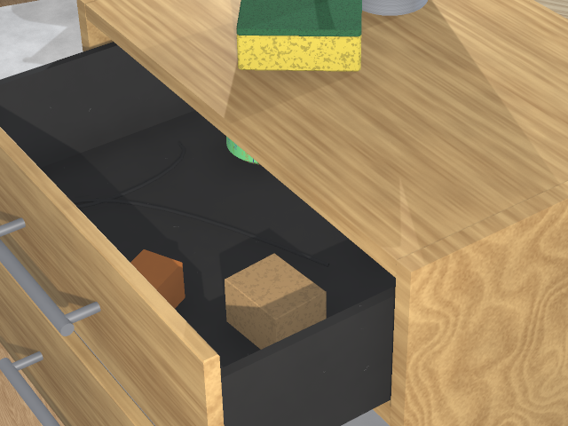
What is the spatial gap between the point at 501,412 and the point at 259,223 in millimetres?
266

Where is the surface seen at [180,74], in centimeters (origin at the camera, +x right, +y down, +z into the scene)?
(-8.4, -11.2, 110.2)

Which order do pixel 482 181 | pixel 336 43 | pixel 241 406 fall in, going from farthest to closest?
pixel 336 43 → pixel 482 181 → pixel 241 406

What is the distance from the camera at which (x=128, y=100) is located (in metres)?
1.260

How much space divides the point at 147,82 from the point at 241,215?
0.572 feet

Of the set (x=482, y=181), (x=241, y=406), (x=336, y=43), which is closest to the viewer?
(x=241, y=406)

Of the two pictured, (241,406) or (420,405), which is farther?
(420,405)

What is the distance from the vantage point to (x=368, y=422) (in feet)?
3.843

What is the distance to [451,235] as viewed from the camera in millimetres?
925

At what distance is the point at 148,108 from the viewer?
127.9 centimetres

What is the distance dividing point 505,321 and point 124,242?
0.340 metres

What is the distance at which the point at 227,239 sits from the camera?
1.151 metres

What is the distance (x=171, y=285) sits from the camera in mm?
1064

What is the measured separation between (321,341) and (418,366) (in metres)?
0.080

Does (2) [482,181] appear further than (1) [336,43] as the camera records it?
No

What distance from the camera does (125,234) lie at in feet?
3.800

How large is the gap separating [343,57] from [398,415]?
0.294 m

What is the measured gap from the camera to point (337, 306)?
1.079 meters

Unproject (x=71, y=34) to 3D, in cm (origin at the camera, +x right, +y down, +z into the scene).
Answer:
(-41.2, -34.6, 263.9)

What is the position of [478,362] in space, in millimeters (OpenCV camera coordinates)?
(142, 109, 996)

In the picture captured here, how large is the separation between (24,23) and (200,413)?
1.908 metres

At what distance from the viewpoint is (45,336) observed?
112.5 cm
